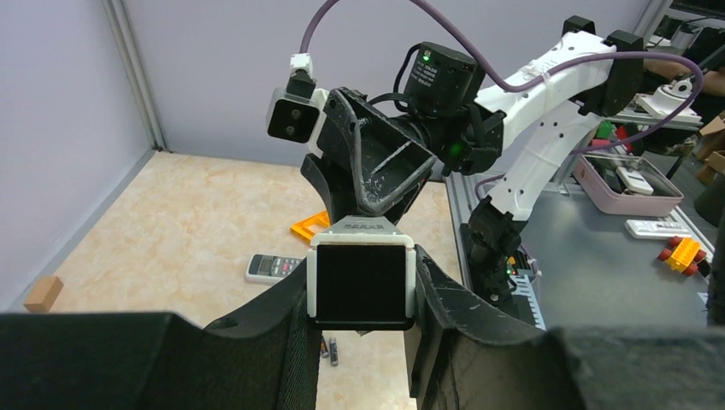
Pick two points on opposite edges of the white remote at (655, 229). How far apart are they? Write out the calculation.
Actual span ≈ 14.7 cm
Edge pixels: (626, 228), (689, 231)
Span in the image = sqrt((689 - 626)^2 + (231 - 228)^2) = 63 px
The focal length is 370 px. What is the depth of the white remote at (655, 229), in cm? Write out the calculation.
Depth = focal length * actual span / span in the image = 370 * 14.7 / 63 = 86.3 cm
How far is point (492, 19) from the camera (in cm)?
72.1
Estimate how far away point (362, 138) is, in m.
0.279
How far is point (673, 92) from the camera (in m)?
1.217
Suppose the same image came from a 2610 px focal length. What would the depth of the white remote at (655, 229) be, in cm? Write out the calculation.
Depth = focal length * actual span / span in the image = 2610 * 14.7 / 63 = 609.0 cm
